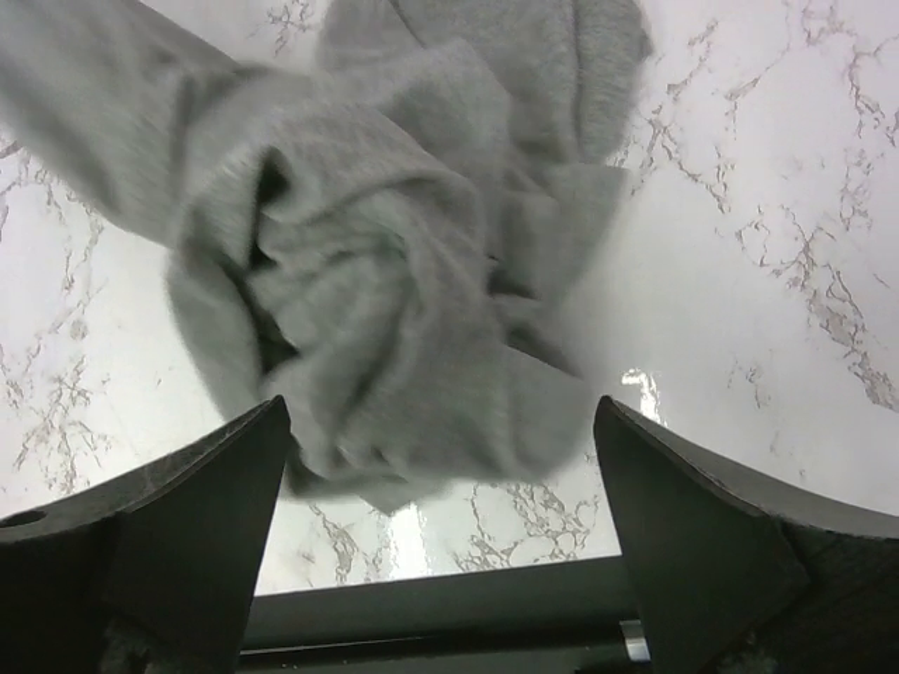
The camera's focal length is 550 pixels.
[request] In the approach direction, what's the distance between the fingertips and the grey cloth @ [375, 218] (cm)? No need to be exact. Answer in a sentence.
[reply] Along where the gripper points, the separation between its tips and the grey cloth @ [375, 218] is 9 centimeters.
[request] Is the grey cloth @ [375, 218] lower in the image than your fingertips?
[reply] No.
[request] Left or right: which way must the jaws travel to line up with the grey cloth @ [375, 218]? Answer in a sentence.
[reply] To bring the tool in line with the grey cloth @ [375, 218], nudge it left.
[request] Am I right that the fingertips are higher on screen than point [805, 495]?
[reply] Yes.
